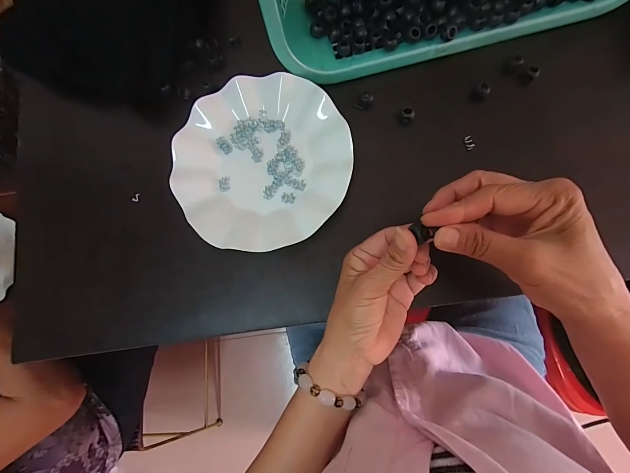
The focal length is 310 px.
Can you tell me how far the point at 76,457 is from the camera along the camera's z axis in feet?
1.793

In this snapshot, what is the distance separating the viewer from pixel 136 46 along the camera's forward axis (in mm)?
341

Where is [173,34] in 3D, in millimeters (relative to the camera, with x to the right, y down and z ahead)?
(-159, -228, 347)

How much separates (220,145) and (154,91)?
0.108m

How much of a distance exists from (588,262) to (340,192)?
19.4cm

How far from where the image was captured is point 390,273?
0.233 metres

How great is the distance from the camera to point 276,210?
321 mm

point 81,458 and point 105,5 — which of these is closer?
point 105,5

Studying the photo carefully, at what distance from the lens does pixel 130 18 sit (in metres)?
0.335

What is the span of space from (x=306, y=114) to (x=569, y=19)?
11.26 inches

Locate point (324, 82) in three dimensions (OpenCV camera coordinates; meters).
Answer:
(0.010, -0.163, 0.327)

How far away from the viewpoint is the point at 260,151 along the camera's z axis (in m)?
0.336

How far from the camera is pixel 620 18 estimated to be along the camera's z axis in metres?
0.314

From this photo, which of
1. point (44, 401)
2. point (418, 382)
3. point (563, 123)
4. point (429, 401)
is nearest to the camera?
point (429, 401)

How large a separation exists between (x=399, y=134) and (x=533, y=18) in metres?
0.175

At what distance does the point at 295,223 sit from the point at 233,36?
0.241 metres

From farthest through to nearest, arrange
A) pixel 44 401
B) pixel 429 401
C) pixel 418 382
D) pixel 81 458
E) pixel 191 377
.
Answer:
1. pixel 191 377
2. pixel 81 458
3. pixel 44 401
4. pixel 418 382
5. pixel 429 401

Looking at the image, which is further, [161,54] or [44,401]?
[44,401]

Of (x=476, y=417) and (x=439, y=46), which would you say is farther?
(x=439, y=46)

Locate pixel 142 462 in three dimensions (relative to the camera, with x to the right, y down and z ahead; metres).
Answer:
(-0.562, 0.734, 1.004)

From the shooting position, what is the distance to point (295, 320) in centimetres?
31.2

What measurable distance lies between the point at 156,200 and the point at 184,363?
0.688 meters

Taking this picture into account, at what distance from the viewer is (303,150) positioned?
0.332m
